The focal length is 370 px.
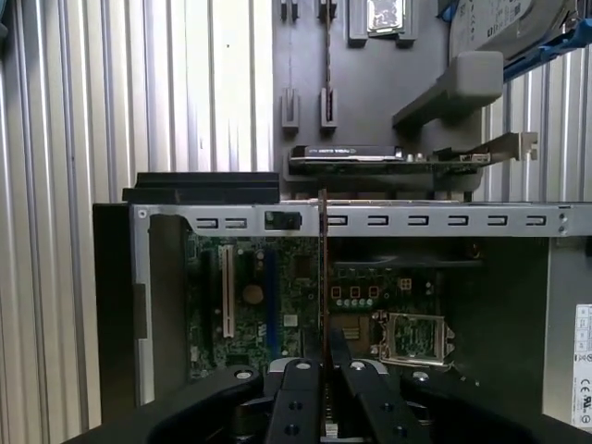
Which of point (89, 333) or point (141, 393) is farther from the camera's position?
point (89, 333)

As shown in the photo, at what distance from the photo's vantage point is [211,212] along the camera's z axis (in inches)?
7.55

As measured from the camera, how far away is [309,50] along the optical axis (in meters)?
0.35

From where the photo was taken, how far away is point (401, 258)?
0.21m

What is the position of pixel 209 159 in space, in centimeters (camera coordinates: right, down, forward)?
(-8.6, -6.6, 35.9)

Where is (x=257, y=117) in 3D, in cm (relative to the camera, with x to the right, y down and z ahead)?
(-3.8, -10.7, 35.8)

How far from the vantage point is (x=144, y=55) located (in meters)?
0.35

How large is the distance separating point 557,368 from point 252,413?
211 mm

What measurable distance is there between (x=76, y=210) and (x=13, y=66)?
0.15 m

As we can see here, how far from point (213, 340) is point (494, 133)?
0.35 metres

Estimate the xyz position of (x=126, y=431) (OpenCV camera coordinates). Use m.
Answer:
(-0.037, 0.045, 0.079)

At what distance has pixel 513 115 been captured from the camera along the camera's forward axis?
0.37 meters

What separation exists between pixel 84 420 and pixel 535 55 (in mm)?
510

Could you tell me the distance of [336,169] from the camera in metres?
0.31

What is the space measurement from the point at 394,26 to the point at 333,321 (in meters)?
0.29

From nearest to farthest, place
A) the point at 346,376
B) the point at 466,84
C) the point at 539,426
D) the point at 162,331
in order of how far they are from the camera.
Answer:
1. the point at 539,426
2. the point at 346,376
3. the point at 466,84
4. the point at 162,331

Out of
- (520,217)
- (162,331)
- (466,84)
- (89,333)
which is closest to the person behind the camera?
(520,217)

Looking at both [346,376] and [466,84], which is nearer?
[346,376]

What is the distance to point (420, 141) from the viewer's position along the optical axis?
35.8cm

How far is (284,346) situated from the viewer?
361 mm

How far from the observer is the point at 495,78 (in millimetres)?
220

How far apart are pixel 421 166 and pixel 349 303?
0.15 metres
